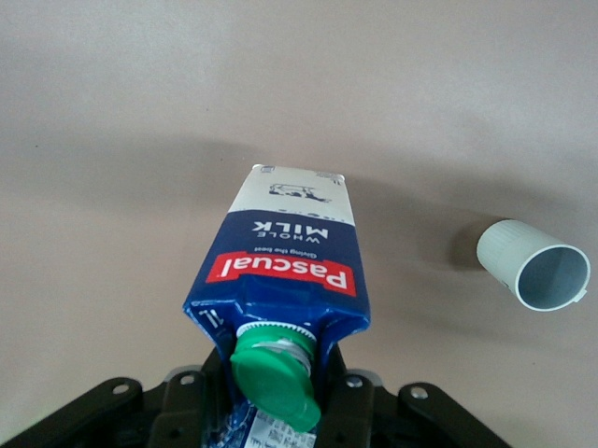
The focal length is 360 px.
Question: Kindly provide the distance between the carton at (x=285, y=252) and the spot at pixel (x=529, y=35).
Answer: 426 millimetres

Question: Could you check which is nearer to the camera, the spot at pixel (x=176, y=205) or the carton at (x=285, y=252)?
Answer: The carton at (x=285, y=252)

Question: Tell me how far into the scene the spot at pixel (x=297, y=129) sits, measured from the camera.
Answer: 424 millimetres

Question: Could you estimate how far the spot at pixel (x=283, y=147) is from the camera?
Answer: 430 millimetres

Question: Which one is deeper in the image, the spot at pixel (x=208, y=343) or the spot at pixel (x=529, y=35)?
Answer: The spot at pixel (x=208, y=343)

